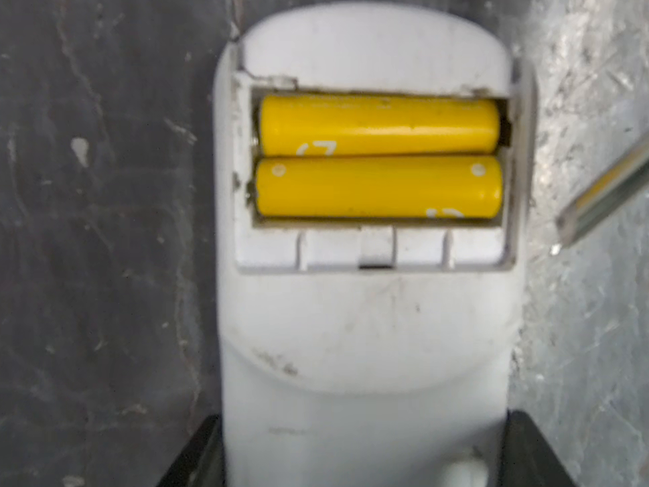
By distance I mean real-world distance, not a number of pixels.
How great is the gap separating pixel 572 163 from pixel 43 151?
11.0 cm

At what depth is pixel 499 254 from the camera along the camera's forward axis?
8.0 centimetres

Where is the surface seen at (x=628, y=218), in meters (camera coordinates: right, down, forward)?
(0.067, -0.005, 0.092)

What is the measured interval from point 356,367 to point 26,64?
0.085 metres

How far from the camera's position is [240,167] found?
7.6 centimetres

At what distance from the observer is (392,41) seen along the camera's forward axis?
0.234ft

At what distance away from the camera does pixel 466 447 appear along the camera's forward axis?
9.0 cm

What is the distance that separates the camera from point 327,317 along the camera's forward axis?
0.079 metres

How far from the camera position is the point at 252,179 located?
0.078m

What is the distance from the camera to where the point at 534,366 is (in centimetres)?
10.2

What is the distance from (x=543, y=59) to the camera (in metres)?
0.085

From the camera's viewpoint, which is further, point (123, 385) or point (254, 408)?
point (123, 385)

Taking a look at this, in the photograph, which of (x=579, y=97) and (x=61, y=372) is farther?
(x=61, y=372)

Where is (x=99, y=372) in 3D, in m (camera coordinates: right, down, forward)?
(-0.049, 0.026, 0.108)

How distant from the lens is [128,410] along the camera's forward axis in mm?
110

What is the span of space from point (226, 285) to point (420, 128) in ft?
0.136

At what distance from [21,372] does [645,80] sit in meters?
0.147

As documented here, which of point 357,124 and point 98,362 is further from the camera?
point 98,362

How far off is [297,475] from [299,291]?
34 millimetres

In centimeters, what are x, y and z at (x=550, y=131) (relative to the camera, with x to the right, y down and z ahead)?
(4.8, -2.2, 8.9)
